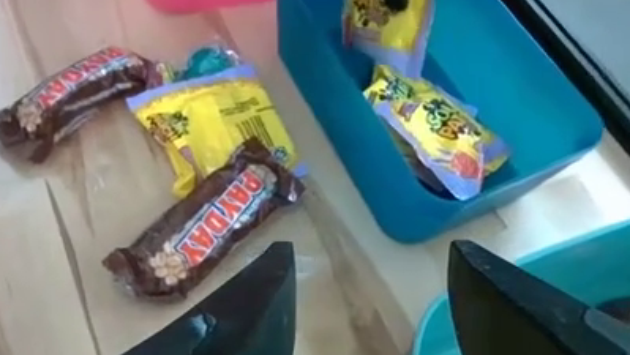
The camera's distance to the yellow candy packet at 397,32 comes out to 29.7 centimeters.
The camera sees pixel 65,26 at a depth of 33.0 centimeters.
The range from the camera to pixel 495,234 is 30.4 centimeters.
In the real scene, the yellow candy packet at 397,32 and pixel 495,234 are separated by 13.2 centimeters, point to point.
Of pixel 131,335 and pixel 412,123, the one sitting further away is pixel 412,123.
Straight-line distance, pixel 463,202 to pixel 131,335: 16.4 centimeters.
